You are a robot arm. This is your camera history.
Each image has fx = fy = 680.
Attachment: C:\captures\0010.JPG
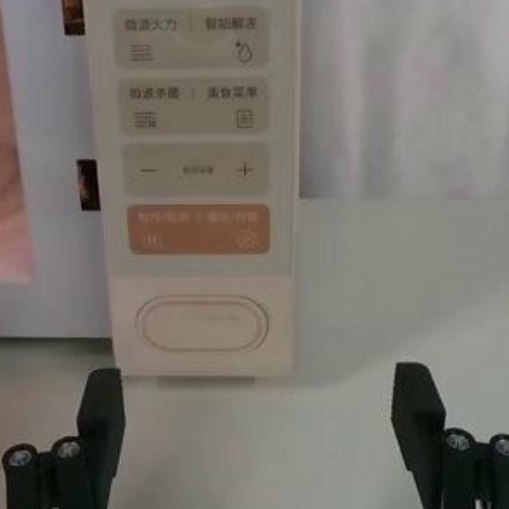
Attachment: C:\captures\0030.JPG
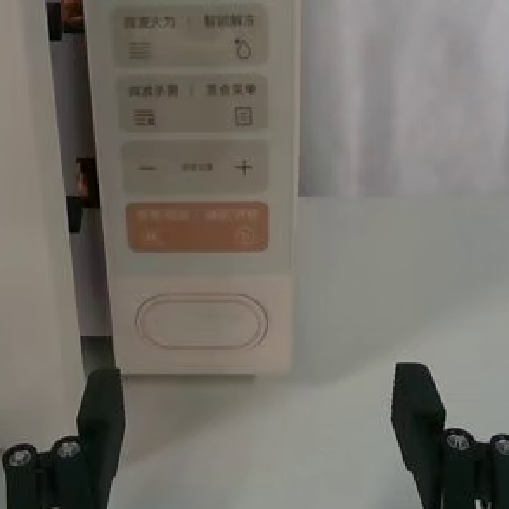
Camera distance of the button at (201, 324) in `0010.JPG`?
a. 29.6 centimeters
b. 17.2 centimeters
a. 29.6 centimeters

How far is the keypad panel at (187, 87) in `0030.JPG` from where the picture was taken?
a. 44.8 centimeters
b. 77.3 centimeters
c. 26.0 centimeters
c. 26.0 centimeters

